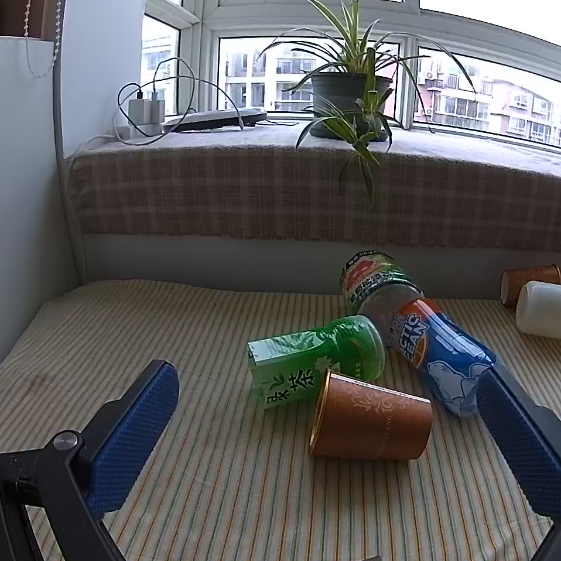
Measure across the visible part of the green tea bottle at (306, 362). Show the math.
True size ≈ 11.8 cm
Opposite edges: (251, 377), (381, 343)
Apparent size = √((381 - 251)² + (377 - 343)²) = 134 px
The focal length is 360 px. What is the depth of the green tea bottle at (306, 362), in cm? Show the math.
Distance = focal length · true size / apparent size = 360 · 11.8 / 134 = 31.7 cm
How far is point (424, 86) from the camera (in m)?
1.14
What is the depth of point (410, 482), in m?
0.24
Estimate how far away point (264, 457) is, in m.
0.26
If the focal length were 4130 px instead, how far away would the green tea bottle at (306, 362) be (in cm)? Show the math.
Distance = focal length · true size / apparent size = 4130 · 11.8 / 134 = 363.7 cm
